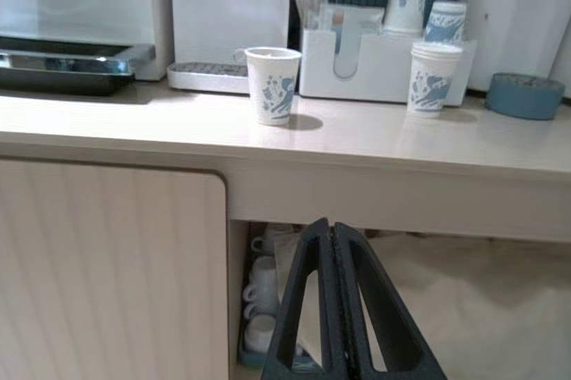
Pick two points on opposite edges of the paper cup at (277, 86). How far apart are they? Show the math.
Real span ~ 6.0 cm
Edges: (249, 86), (294, 86)
Span in pixels = 294 - 249 = 45 px
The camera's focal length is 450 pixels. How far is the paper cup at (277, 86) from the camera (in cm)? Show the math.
Distance from the camera = focal length * real span / span in pixels = 450 * 6.0 / 45 = 60.0 cm
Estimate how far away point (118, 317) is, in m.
0.690
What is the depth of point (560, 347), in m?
0.828
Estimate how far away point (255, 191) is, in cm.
58.5
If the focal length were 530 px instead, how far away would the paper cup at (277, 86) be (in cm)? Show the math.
Distance from the camera = focal length * real span / span in pixels = 530 * 6.0 / 45 = 70.7 cm
